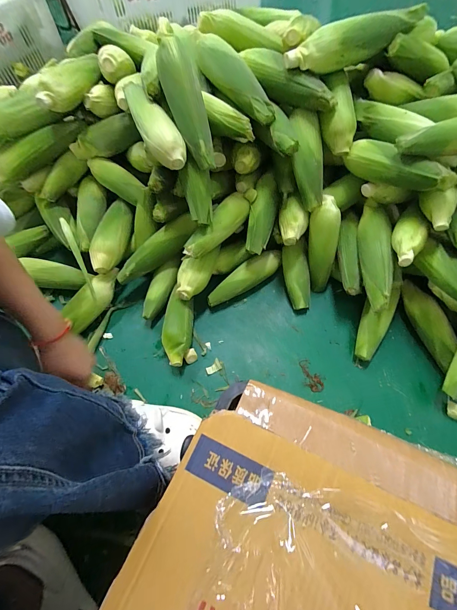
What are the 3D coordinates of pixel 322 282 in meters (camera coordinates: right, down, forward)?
(0.227, -0.053, 0.668)

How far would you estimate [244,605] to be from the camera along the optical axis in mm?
242

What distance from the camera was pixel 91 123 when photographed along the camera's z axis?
693 millimetres

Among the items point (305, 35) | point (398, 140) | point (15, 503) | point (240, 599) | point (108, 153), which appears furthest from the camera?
point (108, 153)

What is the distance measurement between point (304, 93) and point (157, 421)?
65.9 cm

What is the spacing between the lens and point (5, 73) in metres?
0.742

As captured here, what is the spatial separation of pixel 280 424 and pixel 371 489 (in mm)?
102

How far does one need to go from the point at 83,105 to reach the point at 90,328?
499 millimetres

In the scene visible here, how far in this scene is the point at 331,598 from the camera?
237mm

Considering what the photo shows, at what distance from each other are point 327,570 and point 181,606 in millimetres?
129

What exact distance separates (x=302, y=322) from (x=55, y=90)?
0.705 metres

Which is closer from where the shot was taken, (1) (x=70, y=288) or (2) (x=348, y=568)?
(2) (x=348, y=568)

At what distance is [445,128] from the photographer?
432 mm

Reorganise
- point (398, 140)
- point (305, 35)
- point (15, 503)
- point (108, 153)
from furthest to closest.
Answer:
point (108, 153)
point (305, 35)
point (398, 140)
point (15, 503)

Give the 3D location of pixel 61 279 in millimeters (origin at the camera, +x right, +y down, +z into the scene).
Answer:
(-391, -61, 698)

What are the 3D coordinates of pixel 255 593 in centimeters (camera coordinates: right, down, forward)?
(2.4, 24.6, 24.3)

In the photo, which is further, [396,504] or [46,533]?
[46,533]

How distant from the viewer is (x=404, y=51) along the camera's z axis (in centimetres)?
51.8

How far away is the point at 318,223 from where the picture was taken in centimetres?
59.7

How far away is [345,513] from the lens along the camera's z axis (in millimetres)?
261

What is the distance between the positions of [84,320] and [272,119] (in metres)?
0.567

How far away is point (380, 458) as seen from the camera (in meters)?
0.282

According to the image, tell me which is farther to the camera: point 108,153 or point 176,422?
point 108,153
